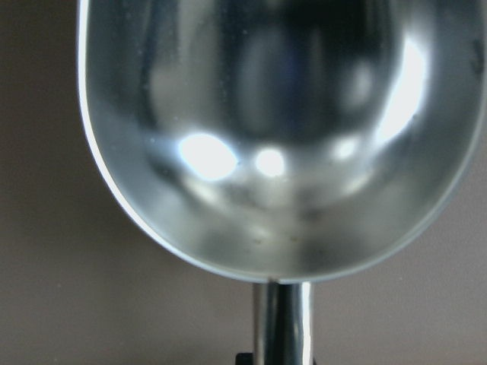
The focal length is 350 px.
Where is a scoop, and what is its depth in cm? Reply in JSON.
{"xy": [283, 140], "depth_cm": 12.8}
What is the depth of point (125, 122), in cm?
10.9
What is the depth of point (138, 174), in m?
0.108
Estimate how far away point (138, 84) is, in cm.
11.1
